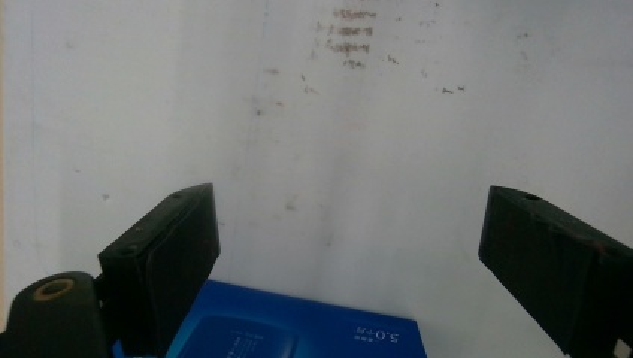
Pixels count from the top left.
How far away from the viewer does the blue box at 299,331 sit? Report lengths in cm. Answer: 22.6 centimetres.
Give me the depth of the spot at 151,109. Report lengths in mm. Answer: 251 millimetres.
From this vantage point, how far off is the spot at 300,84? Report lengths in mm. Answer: 237 millimetres.
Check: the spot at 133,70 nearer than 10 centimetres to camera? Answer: Nope.
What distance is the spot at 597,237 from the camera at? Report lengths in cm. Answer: 6.2 centimetres.
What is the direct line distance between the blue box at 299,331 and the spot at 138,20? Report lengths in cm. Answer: 25.6 centimetres.
